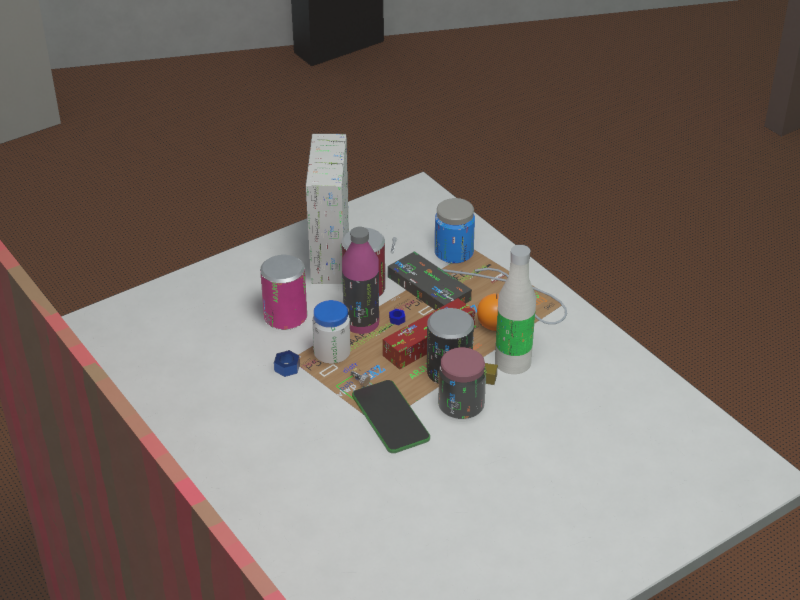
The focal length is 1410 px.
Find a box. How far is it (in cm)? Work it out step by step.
Location: (327, 206)
Edge pixels: (325, 134), (329, 283)
Size in pixels = sqrt((329 - 325)^2 + (283 - 134)^2) = 149 px
Actual size: about 25.9 cm
Depth = focal length * actual size / size in pixels = 1410 * 25.9 / 149 = 245.1 cm
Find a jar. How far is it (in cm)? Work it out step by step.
Location: (462, 383)
Edge pixels: (462, 348), (462, 418)
Size in pixels = 418 - 348 = 70 px
Actual size: about 11.0 cm
Depth = focal length * actual size / size in pixels = 1410 * 11.0 / 70 = 221.6 cm
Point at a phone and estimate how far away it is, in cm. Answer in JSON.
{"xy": [391, 416], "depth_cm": 220.9}
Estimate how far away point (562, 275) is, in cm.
391.5
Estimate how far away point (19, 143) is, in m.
4.43
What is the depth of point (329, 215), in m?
2.38
